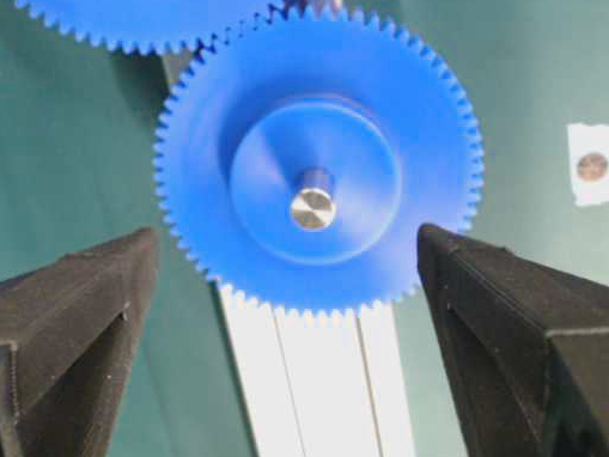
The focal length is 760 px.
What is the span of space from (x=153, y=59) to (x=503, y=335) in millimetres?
216

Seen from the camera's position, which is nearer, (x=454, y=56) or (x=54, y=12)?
(x=54, y=12)

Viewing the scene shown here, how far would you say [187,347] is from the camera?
13.61 inches

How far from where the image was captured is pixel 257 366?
1.076 feet

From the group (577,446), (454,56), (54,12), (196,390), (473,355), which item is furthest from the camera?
(196,390)

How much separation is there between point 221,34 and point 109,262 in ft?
0.368

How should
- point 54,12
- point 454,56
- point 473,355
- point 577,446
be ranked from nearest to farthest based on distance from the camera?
1. point 577,446
2. point 473,355
3. point 54,12
4. point 454,56

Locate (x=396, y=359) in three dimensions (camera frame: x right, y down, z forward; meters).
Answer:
(0.039, 0.055, 0.324)

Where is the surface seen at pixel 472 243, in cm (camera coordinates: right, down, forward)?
(3.1, 0.3, 14.3)

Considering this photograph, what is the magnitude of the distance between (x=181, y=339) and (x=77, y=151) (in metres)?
0.096

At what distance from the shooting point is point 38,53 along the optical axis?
0.294 m

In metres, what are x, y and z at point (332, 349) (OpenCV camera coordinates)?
(0.012, 0.051, 0.321)

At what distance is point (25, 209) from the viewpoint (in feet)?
1.056

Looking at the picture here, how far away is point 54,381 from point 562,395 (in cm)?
7.5

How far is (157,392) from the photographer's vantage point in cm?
35.8

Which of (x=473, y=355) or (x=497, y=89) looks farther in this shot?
(x=497, y=89)

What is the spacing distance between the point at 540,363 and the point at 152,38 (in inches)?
6.78

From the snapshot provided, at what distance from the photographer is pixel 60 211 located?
0.321 m

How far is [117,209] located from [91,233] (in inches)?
0.71

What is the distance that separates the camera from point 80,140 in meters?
0.307

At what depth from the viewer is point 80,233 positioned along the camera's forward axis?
0.323 meters

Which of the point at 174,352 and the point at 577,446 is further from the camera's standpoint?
the point at 174,352

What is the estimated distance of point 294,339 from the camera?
0.320m
